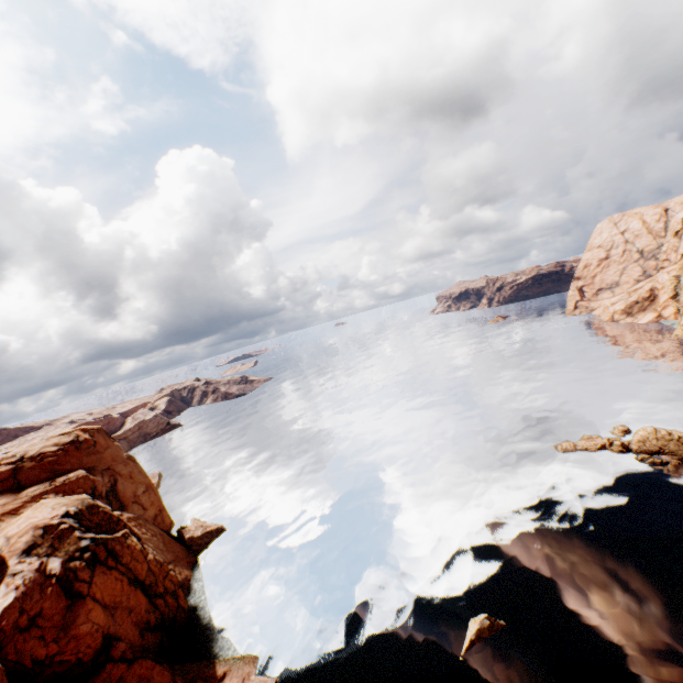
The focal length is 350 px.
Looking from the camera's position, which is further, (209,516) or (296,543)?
(209,516)

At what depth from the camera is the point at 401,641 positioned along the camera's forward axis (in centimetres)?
2685

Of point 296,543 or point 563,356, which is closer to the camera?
point 296,543

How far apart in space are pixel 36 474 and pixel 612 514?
205ft

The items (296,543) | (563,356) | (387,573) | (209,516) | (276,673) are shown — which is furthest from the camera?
(563,356)

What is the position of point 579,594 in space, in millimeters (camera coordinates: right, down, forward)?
(18037, 19267, 26466)

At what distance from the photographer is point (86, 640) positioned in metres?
24.0

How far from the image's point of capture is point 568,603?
26.1 metres

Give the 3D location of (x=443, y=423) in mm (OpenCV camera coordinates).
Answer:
(18376, 14972, 62920)

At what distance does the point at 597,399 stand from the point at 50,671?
225 ft

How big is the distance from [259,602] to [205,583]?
897 cm

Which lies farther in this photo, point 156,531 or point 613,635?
point 156,531

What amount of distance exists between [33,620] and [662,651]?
131 ft

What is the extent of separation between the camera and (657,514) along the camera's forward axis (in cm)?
3141

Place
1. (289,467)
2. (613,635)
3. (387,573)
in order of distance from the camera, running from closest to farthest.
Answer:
(613,635) → (387,573) → (289,467)

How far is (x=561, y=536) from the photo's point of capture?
105 ft

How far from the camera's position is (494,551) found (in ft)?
107

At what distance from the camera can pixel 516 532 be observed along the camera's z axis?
34.0 meters

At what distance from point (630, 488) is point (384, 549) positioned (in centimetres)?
2568

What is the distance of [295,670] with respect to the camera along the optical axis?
88.9ft

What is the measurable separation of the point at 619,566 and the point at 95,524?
146 feet

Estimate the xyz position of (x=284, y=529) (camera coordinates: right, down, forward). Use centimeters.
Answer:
(-741, 2458, 4561)

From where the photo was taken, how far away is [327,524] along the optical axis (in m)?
44.1
